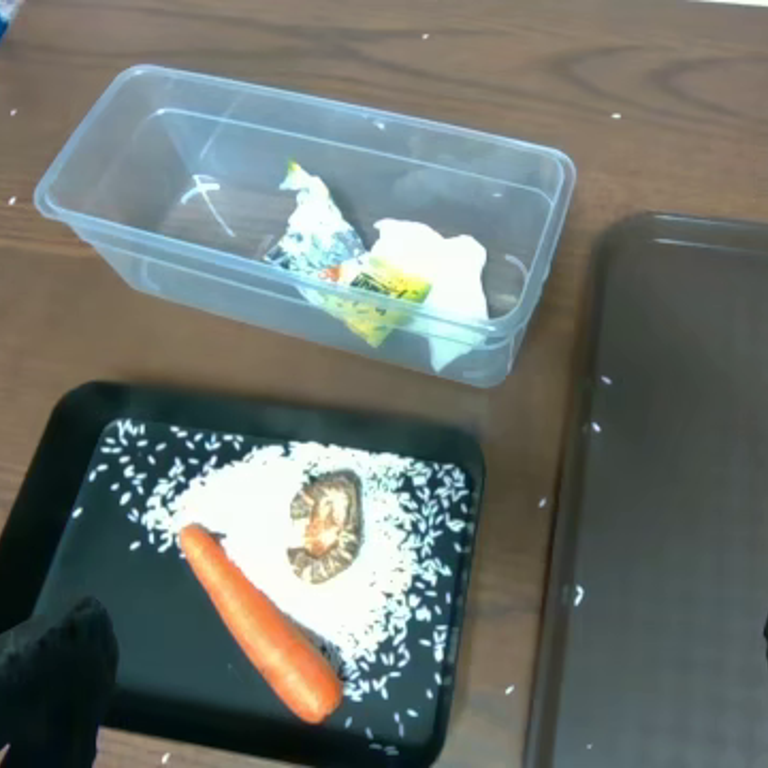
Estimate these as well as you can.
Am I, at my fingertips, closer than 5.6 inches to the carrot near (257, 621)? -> No.
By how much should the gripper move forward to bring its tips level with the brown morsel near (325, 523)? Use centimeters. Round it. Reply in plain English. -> The approach depth from the fingertips to the brown morsel near (325, 523) is about 25 centimeters.
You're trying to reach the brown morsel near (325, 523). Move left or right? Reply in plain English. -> Relative to the gripper, the brown morsel near (325, 523) is on the left.
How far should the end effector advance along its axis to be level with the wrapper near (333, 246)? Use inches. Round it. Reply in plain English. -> The forward distance from the fingertips along the gripper's pointing direction to the wrapper near (333, 246) is 16 inches.
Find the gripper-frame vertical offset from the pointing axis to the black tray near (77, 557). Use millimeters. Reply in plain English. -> The up/down move of the end effector in its own frame that lines it up with the black tray near (77, 557) is 208 millimeters down.
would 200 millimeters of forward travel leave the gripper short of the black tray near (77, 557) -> Yes.
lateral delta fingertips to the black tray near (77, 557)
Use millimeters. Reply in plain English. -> The off-center distance of the black tray near (77, 557) from the gripper centerline is 223 millimeters left.
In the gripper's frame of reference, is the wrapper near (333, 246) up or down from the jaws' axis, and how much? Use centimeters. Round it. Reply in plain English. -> The up/down offset of the wrapper near (333, 246) from the tool axis, in the gripper's own frame, is 5 centimeters down.
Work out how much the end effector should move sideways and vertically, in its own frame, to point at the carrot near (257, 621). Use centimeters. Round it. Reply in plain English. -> The alignment correction needed for the carrot near (257, 621) in the tool frame is 10 centimeters left and 21 centimeters down.
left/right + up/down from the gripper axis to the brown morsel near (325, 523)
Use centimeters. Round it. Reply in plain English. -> To line the gripper up with the brown morsel near (325, 523) in its own frame, it should move 7 centimeters left and 18 centimeters down.
